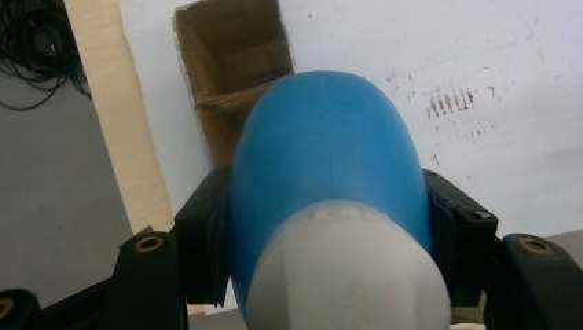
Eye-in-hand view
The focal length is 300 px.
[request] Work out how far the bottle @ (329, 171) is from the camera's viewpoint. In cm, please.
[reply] 8cm
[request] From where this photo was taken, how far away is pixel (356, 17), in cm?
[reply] 44cm
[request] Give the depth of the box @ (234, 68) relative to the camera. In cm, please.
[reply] 45cm
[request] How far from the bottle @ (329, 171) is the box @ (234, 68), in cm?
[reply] 41cm
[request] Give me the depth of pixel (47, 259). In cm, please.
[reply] 121cm
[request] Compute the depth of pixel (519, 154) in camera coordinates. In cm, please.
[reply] 45cm
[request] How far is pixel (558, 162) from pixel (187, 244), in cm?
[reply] 57cm
